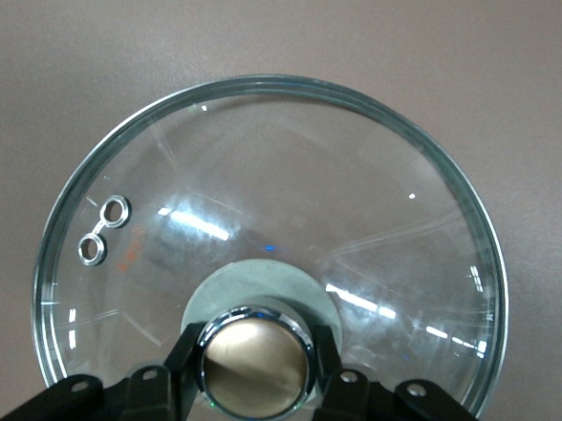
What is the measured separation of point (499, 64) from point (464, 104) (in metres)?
0.025

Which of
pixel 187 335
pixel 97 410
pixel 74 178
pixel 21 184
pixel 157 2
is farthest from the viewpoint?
pixel 21 184

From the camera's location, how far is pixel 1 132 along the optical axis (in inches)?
8.74

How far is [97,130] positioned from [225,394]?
165 mm

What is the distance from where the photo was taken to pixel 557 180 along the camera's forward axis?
0.186 m

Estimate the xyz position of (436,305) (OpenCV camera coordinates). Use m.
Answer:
(0.079, 0.049, 0.186)

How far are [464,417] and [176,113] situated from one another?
0.172 metres

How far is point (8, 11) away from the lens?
21.4 centimetres

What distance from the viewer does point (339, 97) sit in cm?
18.6

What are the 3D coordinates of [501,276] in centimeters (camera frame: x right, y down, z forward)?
(10.8, 3.2, 17.9)

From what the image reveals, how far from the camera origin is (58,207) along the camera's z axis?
0.581ft

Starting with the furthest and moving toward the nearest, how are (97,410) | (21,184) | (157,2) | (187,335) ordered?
(21,184) → (157,2) → (187,335) → (97,410)

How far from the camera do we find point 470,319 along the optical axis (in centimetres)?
18.4

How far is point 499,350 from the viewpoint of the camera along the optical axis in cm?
17.6

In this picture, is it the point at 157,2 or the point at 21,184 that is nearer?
the point at 157,2

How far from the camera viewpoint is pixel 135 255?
201 millimetres

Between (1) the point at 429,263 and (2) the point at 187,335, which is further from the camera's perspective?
(1) the point at 429,263

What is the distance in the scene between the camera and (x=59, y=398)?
10.0 cm

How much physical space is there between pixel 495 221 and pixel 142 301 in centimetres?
19.4

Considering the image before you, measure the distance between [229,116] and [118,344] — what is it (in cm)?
14.2

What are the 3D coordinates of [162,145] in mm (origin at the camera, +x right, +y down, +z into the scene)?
(-60, -33, 190)

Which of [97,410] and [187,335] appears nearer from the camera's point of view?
[97,410]

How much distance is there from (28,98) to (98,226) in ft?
0.308
